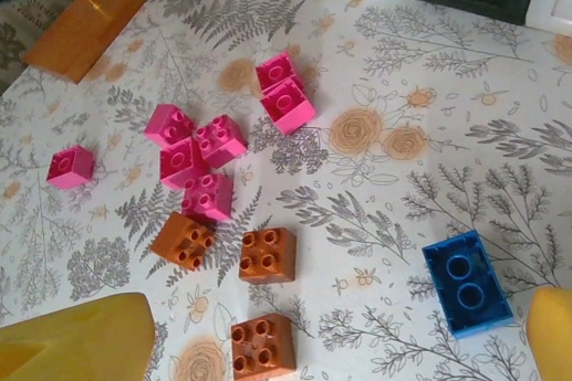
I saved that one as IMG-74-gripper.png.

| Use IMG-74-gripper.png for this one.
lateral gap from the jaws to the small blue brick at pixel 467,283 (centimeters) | right by 6.8 |
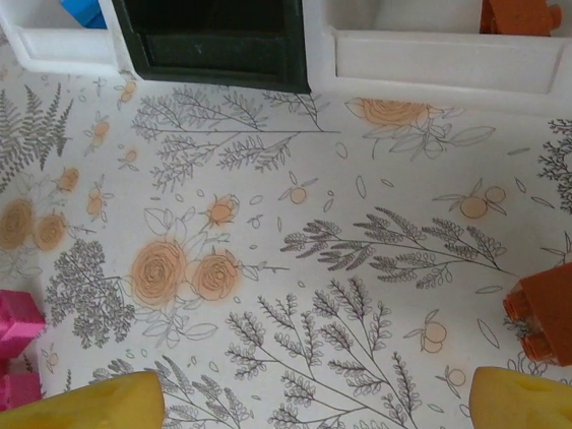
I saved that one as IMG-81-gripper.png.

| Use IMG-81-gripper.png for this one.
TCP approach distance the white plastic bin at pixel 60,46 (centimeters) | 22.7 |
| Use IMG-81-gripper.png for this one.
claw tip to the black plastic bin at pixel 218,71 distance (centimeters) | 18.7 |
